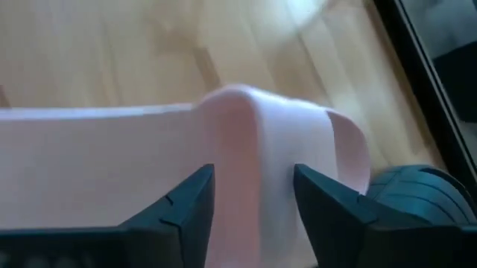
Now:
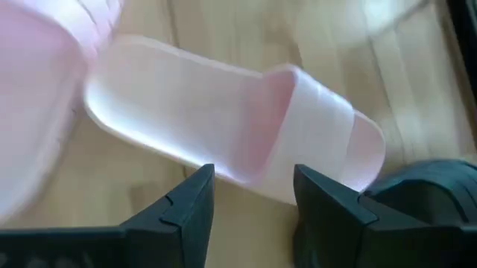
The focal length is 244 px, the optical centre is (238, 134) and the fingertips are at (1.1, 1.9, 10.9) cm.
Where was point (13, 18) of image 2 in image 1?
out of view
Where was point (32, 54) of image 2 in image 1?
out of view
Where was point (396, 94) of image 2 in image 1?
[332, 83]
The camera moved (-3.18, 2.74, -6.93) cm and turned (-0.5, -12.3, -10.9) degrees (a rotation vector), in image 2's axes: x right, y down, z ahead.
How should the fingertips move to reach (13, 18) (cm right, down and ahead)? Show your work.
Match in image 1: out of view, so can't triangulate
Depth by eye ≈ 16.5 cm
Right of the camera ≈ -15.4 cm
Down from the camera ≈ -7.9 cm
Offset = (right, down, depth) - fingertips = (-15.4, -7.9, 16.5) - (1.1, 1.9, 10.9) = (-16.5, -9.8, 5.6) cm
If I closed now, would that point be between the fingertips? no
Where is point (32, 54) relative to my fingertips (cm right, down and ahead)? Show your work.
Match in image 1: out of view, so can't triangulate
Depth by eye ≈ 17.3 cm
Right of the camera ≈ -14.8 cm
Down from the camera ≈ -5.8 cm
Offset = (right, down, depth) - fingertips = (-14.8, -5.8, 17.3) - (1.1, 1.9, 10.9) = (-15.9, -7.7, 6.4) cm
If I closed now, would that point be between the fingertips? no
